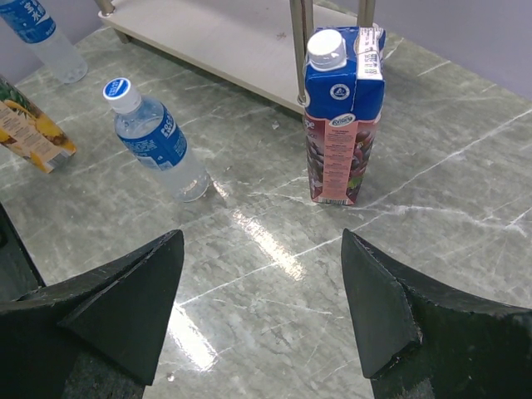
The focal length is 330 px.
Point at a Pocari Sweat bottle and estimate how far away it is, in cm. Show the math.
Location: (146, 128)
Endpoints: (135, 155), (174, 123)
Size in pixels = sqrt((174 - 135)^2 + (155 - 123)^2) = 50 px
True size ≈ 5.8 cm
Depth = focal length * true size / size in pixels = 330 * 5.8 / 50 = 38.3 cm
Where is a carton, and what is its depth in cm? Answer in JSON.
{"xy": [344, 89], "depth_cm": 26.9}
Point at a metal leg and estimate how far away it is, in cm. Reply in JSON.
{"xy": [303, 20], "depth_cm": 34.7}
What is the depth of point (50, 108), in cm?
63.3
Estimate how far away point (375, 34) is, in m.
0.274
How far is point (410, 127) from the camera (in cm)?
49.8
